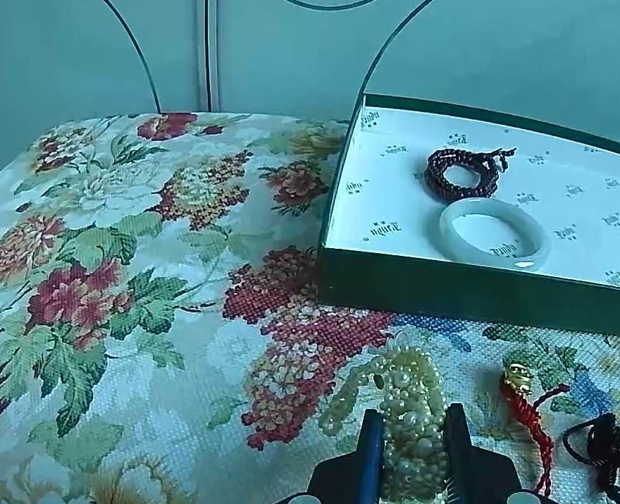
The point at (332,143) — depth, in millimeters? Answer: 349 millimeters
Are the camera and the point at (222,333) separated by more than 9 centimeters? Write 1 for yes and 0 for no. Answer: 1
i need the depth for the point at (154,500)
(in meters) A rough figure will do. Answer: 0.14 meters
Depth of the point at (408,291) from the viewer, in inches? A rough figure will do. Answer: 8 inches
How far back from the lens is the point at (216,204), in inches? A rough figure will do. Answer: 11 inches
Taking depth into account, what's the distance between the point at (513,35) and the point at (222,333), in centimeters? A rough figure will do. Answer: 35 centimeters
